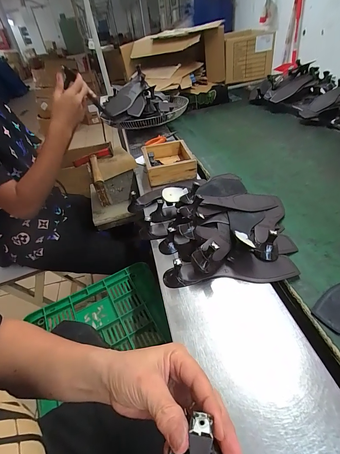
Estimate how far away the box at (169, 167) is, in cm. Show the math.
Edges: (145, 169), (196, 159)
Physical span ≈ 16.9 cm
Span in pixels = √((196 − 145)² + (169 − 159)²) = 52 px
Focal length ≈ 250 px
Distance = focal length × physical span / span in pixels = 250 × 16.9 / 52 = 81.2 cm
